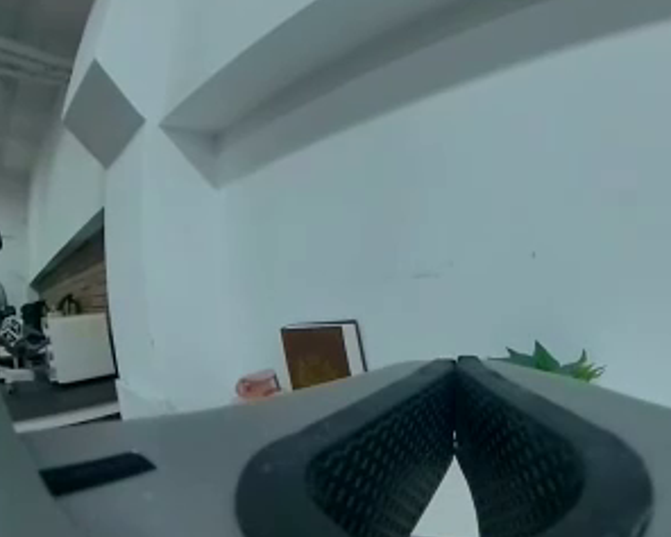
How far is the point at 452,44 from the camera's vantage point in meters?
0.45

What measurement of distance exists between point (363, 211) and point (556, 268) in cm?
33.2

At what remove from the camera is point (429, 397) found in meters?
0.10

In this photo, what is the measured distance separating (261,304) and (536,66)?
0.72 m

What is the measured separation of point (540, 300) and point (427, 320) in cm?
18.1

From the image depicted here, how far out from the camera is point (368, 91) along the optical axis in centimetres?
56.9

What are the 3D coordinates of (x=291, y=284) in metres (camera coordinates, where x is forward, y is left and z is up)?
(0.738, 0.090, -0.033)

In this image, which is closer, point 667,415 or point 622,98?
point 667,415

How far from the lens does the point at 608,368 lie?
1.171 ft

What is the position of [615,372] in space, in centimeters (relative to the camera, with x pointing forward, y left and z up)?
(35.1, -34.4, -15.8)

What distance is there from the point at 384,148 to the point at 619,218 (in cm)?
38.7

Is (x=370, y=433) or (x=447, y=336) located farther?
(x=447, y=336)

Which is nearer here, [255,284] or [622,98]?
[622,98]

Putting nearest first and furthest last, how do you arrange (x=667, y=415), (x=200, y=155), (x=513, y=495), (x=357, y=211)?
(x=667, y=415)
(x=513, y=495)
(x=357, y=211)
(x=200, y=155)

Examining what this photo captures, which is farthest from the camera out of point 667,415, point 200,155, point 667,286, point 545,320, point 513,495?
point 200,155

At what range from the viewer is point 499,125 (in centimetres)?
41.7

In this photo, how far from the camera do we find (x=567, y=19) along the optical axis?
1.056 feet

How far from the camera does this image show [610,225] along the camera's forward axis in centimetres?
33.4

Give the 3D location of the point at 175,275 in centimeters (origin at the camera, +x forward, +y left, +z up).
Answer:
(83.7, 37.3, -2.4)

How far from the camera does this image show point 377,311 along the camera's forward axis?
1.958 ft

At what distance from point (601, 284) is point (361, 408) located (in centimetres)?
41.6

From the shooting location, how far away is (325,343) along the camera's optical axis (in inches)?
24.19

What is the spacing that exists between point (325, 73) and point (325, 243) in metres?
0.34
